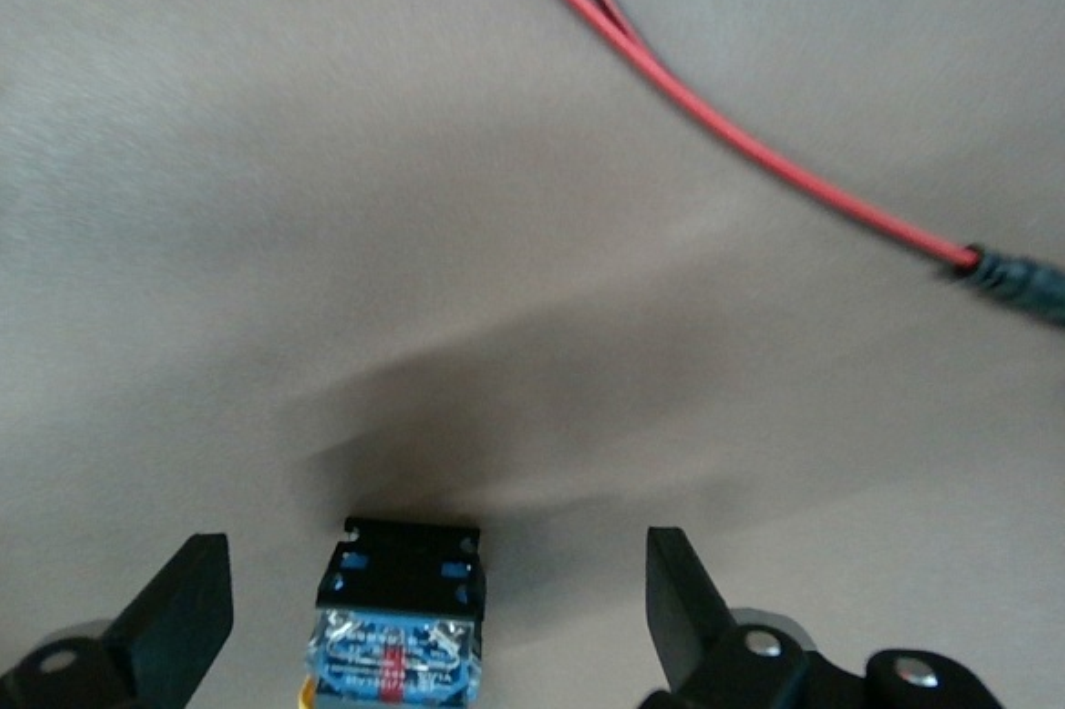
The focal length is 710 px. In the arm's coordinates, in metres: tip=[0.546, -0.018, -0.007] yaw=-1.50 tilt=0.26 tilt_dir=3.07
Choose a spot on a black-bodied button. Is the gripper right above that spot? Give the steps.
Black-bodied button: pixel (400, 611)
Going straight down, the gripper lands at: (442, 546)
Offset right in the picture: about -0.007 m
Offset up in the picture: about 0.002 m
Picture right, in the arm's axes = (cos(yaw), sin(yaw)) = (cos(-1.50), sin(-1.50)) = (0.071, -0.997)
Picture up, in the arm's axes = (-sin(yaw), cos(yaw)) = (0.997, 0.071)
Move = offset right * picture right + offset up * picture up = -0.007 * (0.071, -0.997) + 0.002 * (0.997, 0.071) = (0.001, 0.007) m
Target = tip + move = (0.546, -0.018) + (0.001, 0.007) = (0.547, -0.011) m
Distance to move = sqrt(0.001^2 + 0.007^2) = 0.007 m
Lined up (within 0.02 m)? 0.007 < 0.02, so yes
